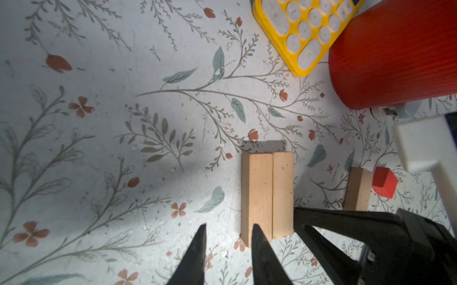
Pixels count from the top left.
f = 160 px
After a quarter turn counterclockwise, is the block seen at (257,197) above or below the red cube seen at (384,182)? below
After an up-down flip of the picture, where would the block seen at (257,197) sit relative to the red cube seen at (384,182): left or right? left
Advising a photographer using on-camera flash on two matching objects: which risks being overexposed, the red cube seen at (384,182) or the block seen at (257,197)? the block
